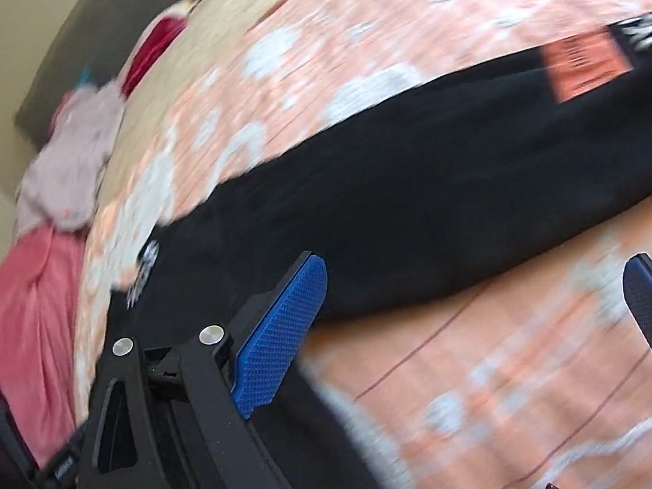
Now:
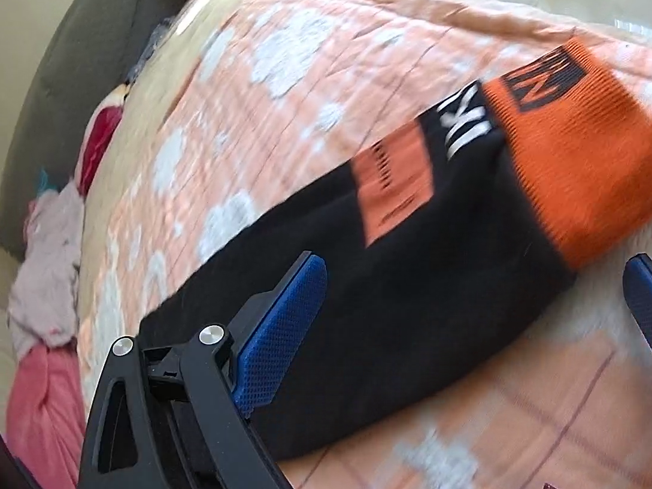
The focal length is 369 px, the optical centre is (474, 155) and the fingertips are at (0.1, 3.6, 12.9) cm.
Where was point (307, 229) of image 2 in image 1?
[498, 88]
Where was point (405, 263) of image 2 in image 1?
[603, 112]
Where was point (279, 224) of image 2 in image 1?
[462, 84]
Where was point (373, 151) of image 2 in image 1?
[563, 43]
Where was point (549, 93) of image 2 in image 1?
out of view
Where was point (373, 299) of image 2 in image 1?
[571, 137]
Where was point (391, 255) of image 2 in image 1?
[590, 106]
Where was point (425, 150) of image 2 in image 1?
[616, 45]
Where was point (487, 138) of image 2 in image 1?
out of view
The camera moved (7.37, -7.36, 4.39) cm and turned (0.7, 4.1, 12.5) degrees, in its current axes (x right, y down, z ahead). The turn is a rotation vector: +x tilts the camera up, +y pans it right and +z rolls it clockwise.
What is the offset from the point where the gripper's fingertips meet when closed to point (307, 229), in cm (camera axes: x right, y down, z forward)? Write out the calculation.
Match in image 1: (498, 88)
Lens distortion: too large to triangulate
Estimated depth ≈ 16.9 cm
Right of the camera ≈ -8.4 cm
Down from the camera ≈ 3.7 cm
Offset = (right, down, depth) - fingertips = (-8.4, 3.7, 16.9) - (0.1, 3.6, 12.9) = (-8.5, 0.1, 4.0) cm
Between the fingers? no
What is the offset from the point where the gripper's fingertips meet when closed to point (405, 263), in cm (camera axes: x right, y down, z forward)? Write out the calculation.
Match in image 1: (603, 112)
Lens distortion: small
Without the rotation = (603, 112) rotated by (-0.7, -4.1, -12.5) degrees = (563, 94)
Parallax in y = 94 - 263 = -169 px
Pixels from centre = 94 - 155 = -61 px
Depth = (focal length × move down - pixels from centre × move ahead) / parallax = (369 × (-7.36) - (-61) × 4.39) / (-169) = (-2715.84 - (-267.79)) / (-169) = -2448.05 / (-169) = 14.5 cm
Right of the camera ≈ -2.8 cm
Down from the camera ≈ 4.5 cm
Offset = (right, down, depth) - fingertips = (-2.8, 4.5, 14.5) - (0.1, 3.6, 12.9) = (-2.9, 0.9, 1.6) cm
Between the fingers? maybe
